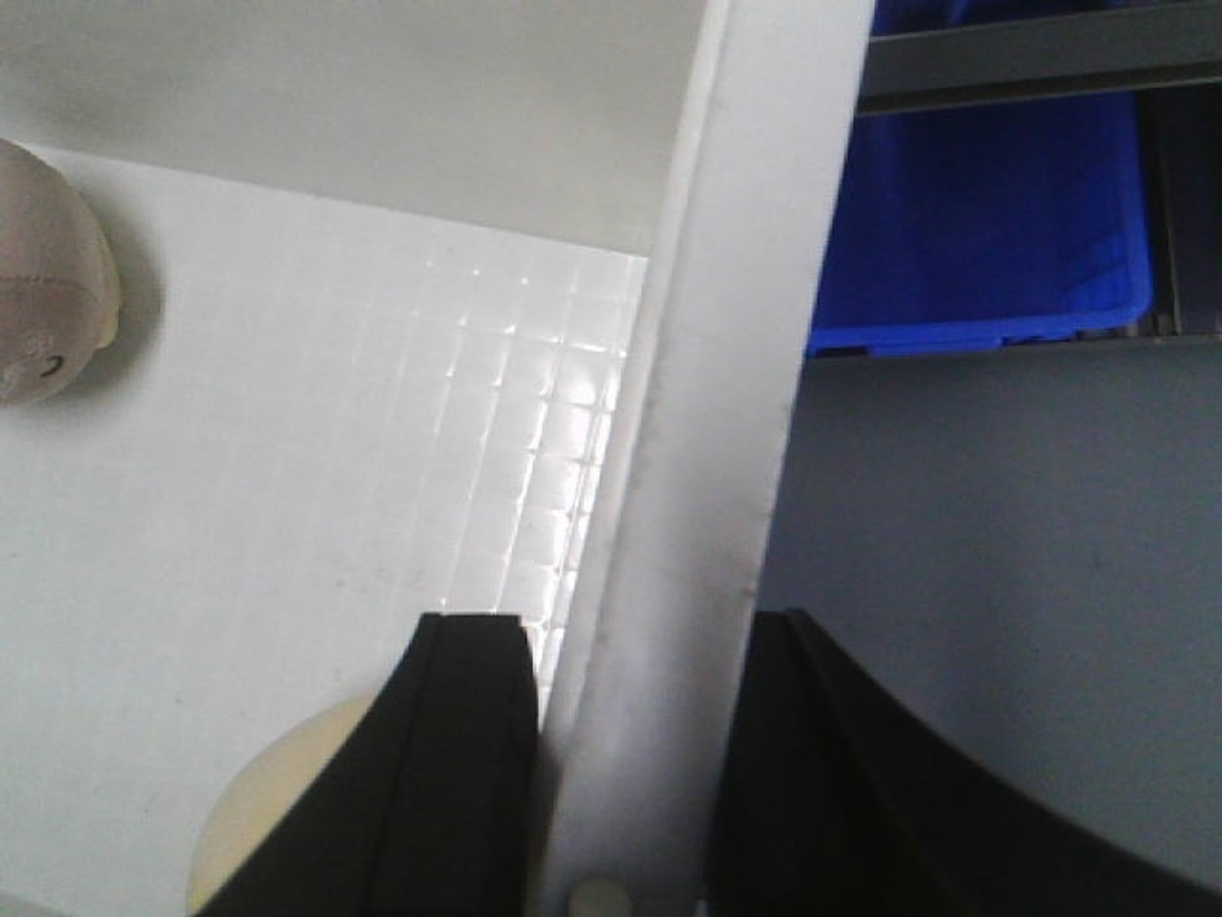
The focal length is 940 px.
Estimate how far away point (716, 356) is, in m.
0.093
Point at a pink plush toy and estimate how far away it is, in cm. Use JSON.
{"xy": [58, 266], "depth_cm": 29.6}
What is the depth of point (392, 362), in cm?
33.6
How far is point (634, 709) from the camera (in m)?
0.087
